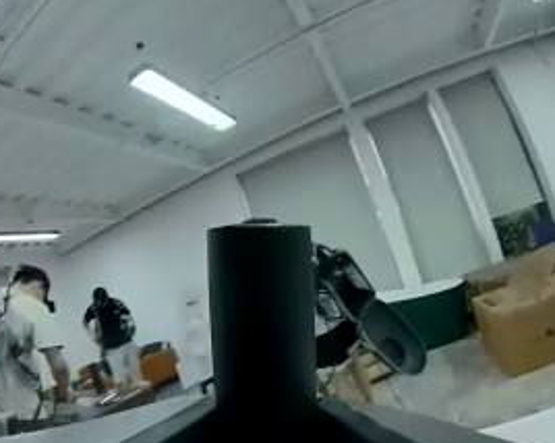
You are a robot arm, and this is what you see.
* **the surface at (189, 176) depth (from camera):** 14.9 ft
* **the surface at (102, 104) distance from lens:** 8.4 ft
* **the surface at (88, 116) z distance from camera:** 8.4 ft
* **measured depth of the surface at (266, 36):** 8.0 ft
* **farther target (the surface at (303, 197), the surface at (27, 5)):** the surface at (303, 197)
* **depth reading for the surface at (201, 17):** 6.7 ft
